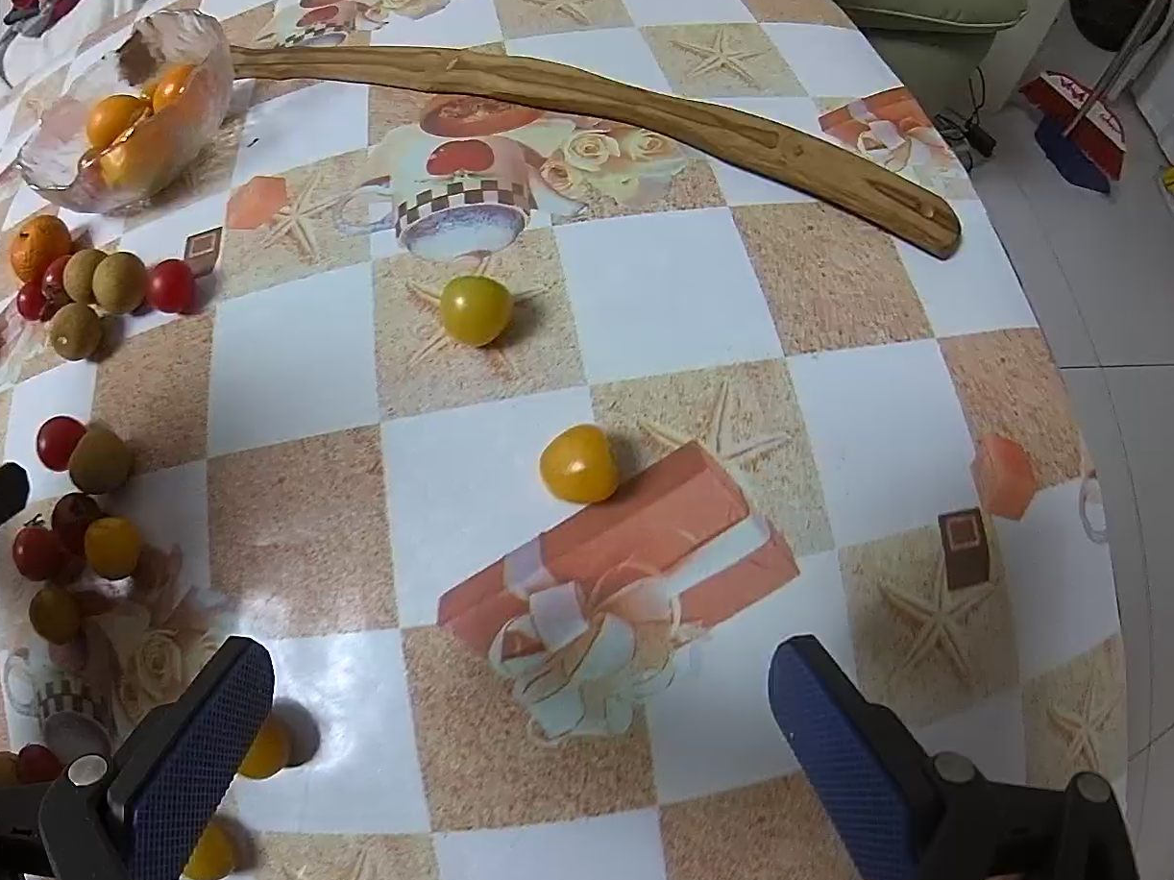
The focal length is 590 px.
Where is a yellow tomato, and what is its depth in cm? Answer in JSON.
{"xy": [578, 471], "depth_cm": 15.9}
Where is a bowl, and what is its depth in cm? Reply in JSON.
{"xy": [61, 162], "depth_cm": 21.6}
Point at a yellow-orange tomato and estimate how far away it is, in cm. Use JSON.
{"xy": [119, 110], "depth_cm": 21.5}
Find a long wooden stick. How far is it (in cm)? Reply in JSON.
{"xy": [749, 141], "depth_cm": 19.0}
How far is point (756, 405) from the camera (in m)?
0.174
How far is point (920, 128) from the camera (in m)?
0.195
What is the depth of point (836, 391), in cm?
17.3
